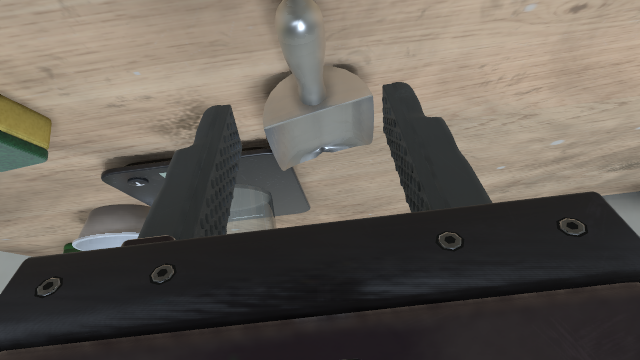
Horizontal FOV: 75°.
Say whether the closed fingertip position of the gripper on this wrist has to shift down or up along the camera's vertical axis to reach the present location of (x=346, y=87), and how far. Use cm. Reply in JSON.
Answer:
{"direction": "up", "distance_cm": 3.3}

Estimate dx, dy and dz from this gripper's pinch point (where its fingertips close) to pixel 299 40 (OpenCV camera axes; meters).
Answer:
(-0.005, -0.037, 0.020)

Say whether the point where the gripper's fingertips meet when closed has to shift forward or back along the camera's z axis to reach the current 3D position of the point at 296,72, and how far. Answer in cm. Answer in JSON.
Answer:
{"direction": "forward", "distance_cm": 5.3}

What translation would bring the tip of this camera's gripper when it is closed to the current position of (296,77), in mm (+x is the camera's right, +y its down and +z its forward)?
(-9, -31, 63)

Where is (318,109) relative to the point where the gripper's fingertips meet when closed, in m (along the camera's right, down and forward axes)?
(0.003, -0.019, 0.095)

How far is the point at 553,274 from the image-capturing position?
0.209 ft

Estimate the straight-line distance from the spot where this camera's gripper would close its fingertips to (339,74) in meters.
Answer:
0.111

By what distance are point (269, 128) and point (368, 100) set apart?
68 millimetres

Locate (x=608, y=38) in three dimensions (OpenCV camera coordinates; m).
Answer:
(0.189, -0.093, 0.272)

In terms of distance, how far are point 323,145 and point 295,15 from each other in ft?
0.709

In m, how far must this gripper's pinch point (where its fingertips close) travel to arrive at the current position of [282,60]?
0.110

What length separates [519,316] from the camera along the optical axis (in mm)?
58

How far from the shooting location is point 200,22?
21.9 centimetres

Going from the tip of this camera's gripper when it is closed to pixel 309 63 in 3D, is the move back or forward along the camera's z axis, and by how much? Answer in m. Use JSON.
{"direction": "forward", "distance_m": 0.040}

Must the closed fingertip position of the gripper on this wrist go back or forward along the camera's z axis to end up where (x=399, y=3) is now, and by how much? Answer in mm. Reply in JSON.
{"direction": "forward", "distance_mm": 59}

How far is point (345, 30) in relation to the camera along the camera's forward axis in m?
0.238

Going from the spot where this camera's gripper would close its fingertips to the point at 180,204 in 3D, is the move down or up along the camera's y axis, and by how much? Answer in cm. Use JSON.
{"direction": "down", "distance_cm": 3.1}

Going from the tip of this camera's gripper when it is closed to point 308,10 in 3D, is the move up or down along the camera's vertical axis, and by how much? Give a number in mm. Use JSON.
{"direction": "up", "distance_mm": 47}

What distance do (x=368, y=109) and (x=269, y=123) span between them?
7.2 cm

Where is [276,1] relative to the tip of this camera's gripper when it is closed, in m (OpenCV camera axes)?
(-0.018, -0.066, 0.049)
